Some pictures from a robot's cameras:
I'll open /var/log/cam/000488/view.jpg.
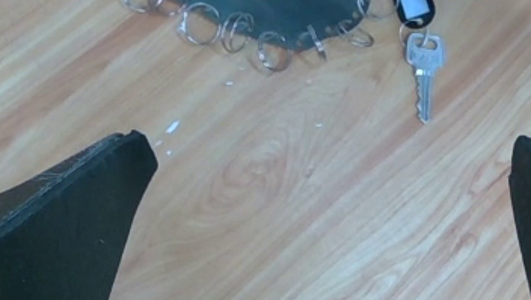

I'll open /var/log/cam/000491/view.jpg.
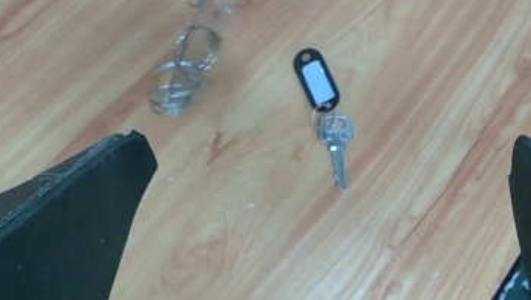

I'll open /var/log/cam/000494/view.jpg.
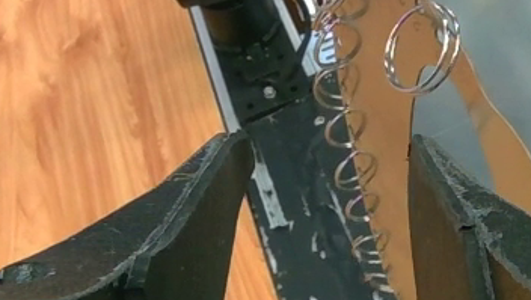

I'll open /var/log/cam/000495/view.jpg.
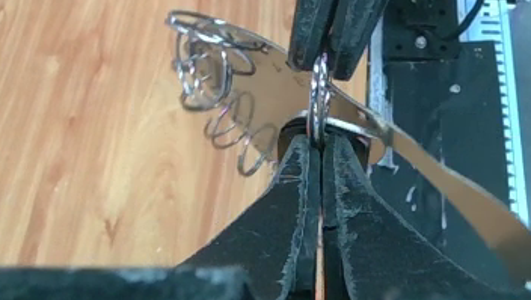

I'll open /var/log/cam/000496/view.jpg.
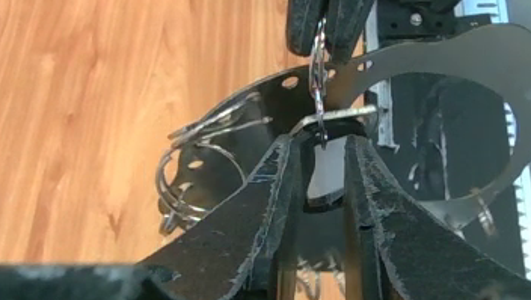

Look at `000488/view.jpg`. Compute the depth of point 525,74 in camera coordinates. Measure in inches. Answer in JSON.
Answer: {"answer_in": 15.0}
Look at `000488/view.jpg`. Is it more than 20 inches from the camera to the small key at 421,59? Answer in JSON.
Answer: {"answer": false}
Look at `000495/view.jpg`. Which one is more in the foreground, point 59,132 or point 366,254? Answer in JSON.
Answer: {"answer": "point 366,254"}
